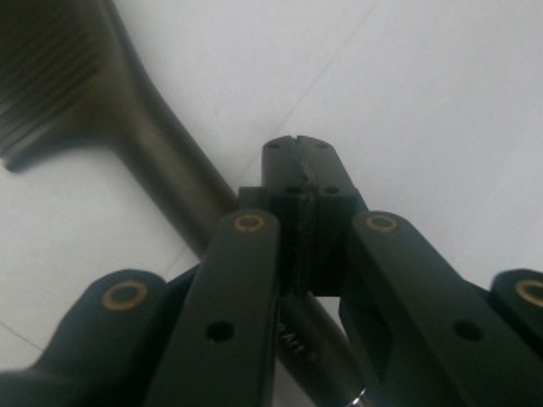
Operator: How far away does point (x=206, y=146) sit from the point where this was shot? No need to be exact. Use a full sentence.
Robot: Point (x=206, y=146) sits 111mm from the camera.
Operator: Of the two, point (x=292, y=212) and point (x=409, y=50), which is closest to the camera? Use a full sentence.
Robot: In this photo, of point (x=292, y=212) and point (x=409, y=50), the one closer to the camera is point (x=292, y=212).
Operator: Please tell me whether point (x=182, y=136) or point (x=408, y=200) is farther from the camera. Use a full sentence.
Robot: In terms of distance to the camera, between point (x=182, y=136) and point (x=408, y=200) the larger belongs to point (x=408, y=200).
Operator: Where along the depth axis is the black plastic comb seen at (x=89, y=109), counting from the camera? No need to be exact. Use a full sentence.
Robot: In this image, the depth of the black plastic comb seen at (x=89, y=109) is roughly 92mm.
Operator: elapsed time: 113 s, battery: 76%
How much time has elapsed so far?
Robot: 113 s
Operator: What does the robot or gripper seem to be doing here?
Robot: It seems to be reaching for or picking up the dark handled object.
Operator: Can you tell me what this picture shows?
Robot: A black gripper with its fingers together is over the handle of a dark, comb-like object with ridges at one end, lying on a pale surface.
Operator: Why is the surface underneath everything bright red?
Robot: It isn't red; it's whitish.
